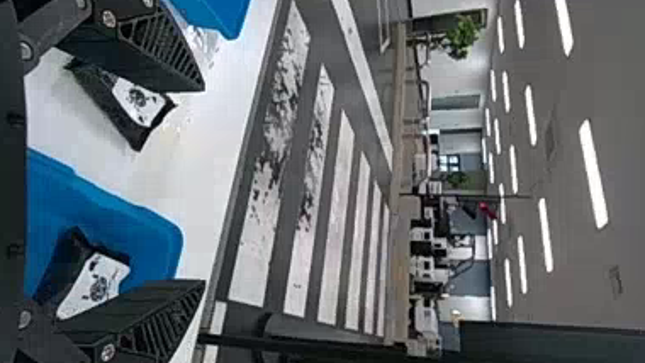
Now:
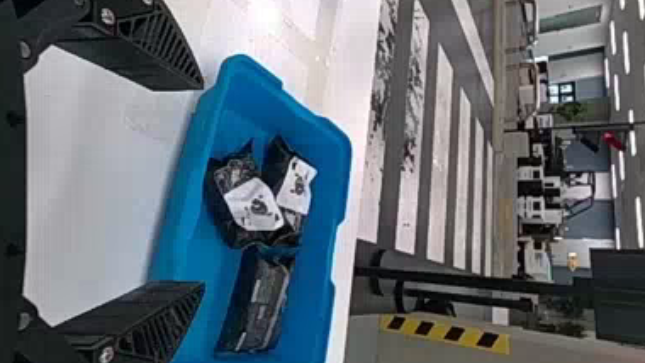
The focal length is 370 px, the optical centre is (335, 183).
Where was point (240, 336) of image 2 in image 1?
out of view
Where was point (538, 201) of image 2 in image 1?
[428, 260]
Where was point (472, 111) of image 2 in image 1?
[371, 174]
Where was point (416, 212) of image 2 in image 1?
[309, 273]
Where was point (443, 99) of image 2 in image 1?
[344, 160]
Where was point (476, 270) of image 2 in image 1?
[368, 330]
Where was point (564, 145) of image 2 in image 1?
[450, 209]
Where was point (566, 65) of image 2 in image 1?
[452, 140]
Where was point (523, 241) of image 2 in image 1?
[414, 299]
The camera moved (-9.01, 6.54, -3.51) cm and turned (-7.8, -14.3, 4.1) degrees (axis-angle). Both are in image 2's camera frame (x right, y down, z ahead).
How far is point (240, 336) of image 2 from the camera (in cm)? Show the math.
Same point in image 1: out of view, so can't triangulate
Estimated depth ~ 40.1 cm
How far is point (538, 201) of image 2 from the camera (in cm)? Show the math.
Same point in image 1: (428, 260)
Lens distortion: small
Without the rotation = (428, 260) rotated by (7.8, 14.3, -4.1) degrees = (536, 203)
Disparity in x = 536 - 538 = -2 px, too small to triangulate
Estimated depth ~ 875.3 cm
